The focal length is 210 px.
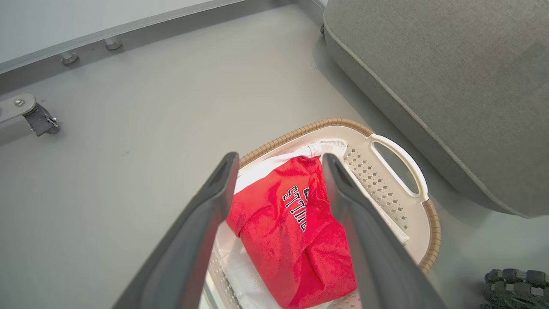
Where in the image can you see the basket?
(399, 145)

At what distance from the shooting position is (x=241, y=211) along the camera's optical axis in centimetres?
24.5

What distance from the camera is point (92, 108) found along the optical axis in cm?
39.7

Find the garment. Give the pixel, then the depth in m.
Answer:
(296, 240), 0.239 m

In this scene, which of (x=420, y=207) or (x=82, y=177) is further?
(x=82, y=177)

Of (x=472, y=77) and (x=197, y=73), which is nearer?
(x=472, y=77)

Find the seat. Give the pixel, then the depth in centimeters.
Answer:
(450, 86), 30.3 centimeters

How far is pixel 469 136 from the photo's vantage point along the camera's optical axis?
1.024ft

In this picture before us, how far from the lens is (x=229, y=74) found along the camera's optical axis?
0.476 meters

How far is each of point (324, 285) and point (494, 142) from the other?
30.8cm

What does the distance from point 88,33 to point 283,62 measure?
1.420ft

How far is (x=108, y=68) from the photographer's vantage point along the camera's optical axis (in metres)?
0.442

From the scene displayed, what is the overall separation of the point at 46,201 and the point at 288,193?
1.281ft

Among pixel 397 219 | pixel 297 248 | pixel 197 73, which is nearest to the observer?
pixel 297 248

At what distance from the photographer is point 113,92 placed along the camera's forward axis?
41.8 centimetres

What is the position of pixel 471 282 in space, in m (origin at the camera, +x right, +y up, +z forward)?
(0.353, -0.242, 0.357)

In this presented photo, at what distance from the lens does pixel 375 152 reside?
0.309m

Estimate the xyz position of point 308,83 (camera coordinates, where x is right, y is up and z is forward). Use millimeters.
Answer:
(81, 154, 506)

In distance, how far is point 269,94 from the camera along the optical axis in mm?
472

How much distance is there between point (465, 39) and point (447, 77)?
0.054m
